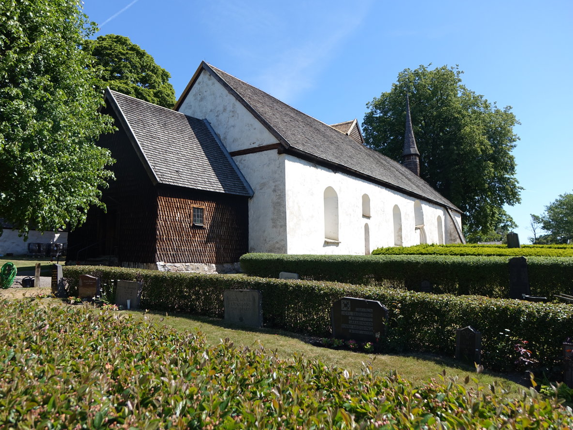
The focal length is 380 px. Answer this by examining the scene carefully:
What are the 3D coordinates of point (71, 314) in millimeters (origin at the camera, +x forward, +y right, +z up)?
(4774, -2728, -1267)

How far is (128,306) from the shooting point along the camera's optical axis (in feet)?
33.4

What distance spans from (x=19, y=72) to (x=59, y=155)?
2537 mm

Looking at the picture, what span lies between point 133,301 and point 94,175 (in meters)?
5.33

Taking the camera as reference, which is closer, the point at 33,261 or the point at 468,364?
the point at 468,364

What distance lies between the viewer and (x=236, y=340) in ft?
22.6

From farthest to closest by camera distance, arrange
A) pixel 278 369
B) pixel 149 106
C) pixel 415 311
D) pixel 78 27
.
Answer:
pixel 149 106
pixel 78 27
pixel 415 311
pixel 278 369

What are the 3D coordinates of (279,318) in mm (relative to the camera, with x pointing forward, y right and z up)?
(8346, -144, -2289)

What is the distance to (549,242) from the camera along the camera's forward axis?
68.0 metres

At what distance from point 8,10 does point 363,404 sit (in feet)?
44.7

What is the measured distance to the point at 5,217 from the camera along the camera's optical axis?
12297mm

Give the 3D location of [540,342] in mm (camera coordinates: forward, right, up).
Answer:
(5562, 3758, -1883)

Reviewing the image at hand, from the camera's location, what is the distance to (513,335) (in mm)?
5706

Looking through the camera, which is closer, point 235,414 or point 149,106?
point 235,414

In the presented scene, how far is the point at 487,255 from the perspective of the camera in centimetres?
1662

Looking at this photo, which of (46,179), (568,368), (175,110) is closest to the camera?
(568,368)

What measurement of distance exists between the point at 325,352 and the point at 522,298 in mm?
6532

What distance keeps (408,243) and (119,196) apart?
20068mm

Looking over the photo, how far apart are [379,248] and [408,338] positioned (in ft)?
49.5

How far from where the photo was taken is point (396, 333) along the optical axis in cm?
672

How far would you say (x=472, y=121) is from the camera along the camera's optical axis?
118 ft

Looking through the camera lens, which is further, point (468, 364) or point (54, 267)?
point (54, 267)

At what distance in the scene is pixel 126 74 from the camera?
27.0m
